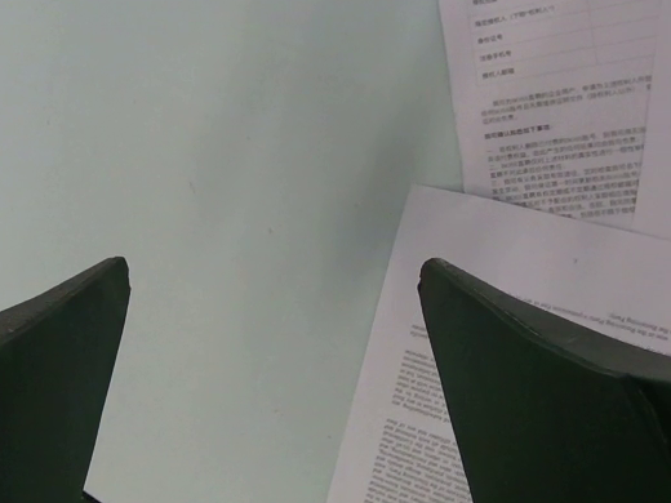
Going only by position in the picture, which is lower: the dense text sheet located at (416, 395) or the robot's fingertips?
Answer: the dense text sheet located at (416, 395)
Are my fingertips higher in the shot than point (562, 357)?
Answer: yes
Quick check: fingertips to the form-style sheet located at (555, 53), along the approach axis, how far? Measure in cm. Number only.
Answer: 18.7
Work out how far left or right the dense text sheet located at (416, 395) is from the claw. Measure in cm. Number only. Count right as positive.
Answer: 8.9
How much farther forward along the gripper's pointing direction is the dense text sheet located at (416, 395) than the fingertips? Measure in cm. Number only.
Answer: 3.0
